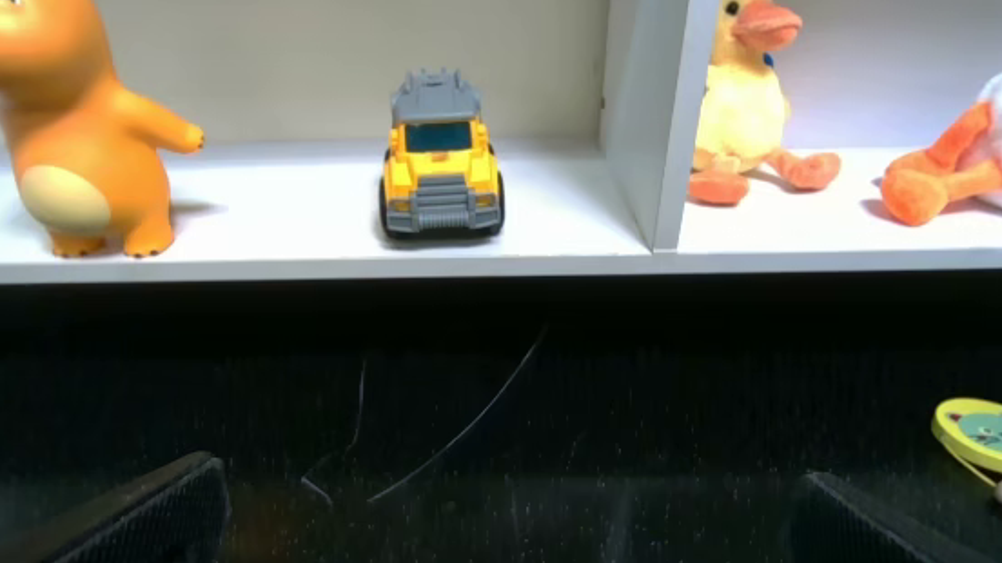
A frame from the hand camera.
What would you say the width of the yellow truck is?
0.051 metres.
What's the straight distance from the yellow plush duck at <757, 26> over to the orange toy at <15, 44>?
0.358 metres.
Let me know the depth of the yellow plush duck.
0.317 metres.
